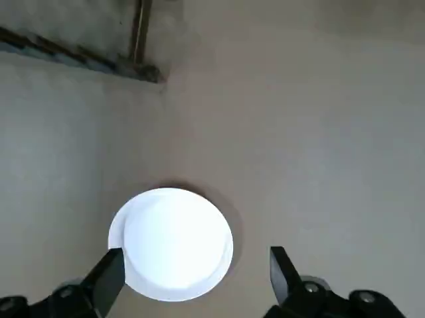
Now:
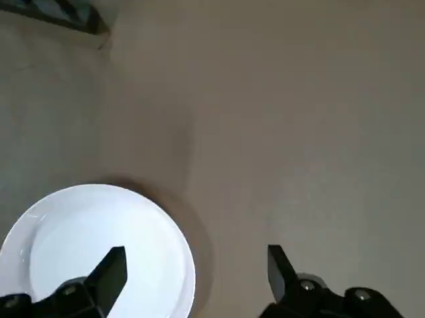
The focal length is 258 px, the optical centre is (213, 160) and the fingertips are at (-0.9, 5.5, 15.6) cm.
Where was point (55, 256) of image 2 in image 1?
[139, 237]
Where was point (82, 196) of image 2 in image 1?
[155, 196]
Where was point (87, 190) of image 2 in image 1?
[158, 192]
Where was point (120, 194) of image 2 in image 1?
[180, 194]
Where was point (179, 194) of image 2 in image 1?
[221, 191]
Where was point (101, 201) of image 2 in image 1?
[167, 199]
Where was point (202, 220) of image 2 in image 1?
[237, 207]
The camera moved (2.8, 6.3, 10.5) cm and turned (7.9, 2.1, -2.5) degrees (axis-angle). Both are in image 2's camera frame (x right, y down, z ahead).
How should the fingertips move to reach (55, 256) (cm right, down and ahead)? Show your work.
In image 1: (139, 237)
Lens distortion: small
Without the rotation = (139, 237) rotated by (-7.9, -2.1, 2.5) degrees = (120, 275)
Shift in x = 120 − 55 = 65 px
Pixels from centre = 120 − 213 = -93 px
Depth = (focal length × move right − pixels from centre × move ahead) ÷ shift = (258 × 2.8 − (-93) × 10.5) ÷ 65 = (722.4 − (-976.5)) ÷ 65 = 1698.9 ÷ 65 = 26.1 cm
Right of the camera ≈ -16.1 cm
Down from the camera ≈ 9.9 cm
Offset = (right, down, depth) − fingertips = (-16.1, 9.9, 26.1) − (-0.9, 5.5, 15.6) = (-15.2, 4.4, 10.5) cm
Would closing now pinch that exact spot? no
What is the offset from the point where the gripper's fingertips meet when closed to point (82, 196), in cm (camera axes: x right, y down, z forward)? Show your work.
In image 1: (155, 196)
Lens distortion: small
Without the rotation = (155, 196) rotated by (-7.9, -2.1, 2.5) degrees = (141, 231)
Shift in x = 141 − 82 = 59 px
Pixels from centre = 141 − 213 = -72 px
Depth = (focal length × move right − pixels from centre × move ahead) ÷ shift = (258 × 2.8 − (-72) × 10.5) ÷ 59 = (722.4 − (-756)) ÷ 59 = 1478.4 ÷ 59 = 25.1 cm
Right of the camera = (x − centre x) × depth ÷ focal length = (82 − 213) × 25.1 ÷ 258 = -12.7 cm
Down from the camera = (y − centre y) × depth ÷ focal length = (196 − 160) × 25.1 ÷ 258 = 3.5 cm
Offset = (right, down, depth) − fingertips = (-12.7, 3.5, 25.1) − (-0.9, 5.5, 15.6) = (-11.8, -2.0, 9.5) cm
Would closing now pinch that exact spot? no
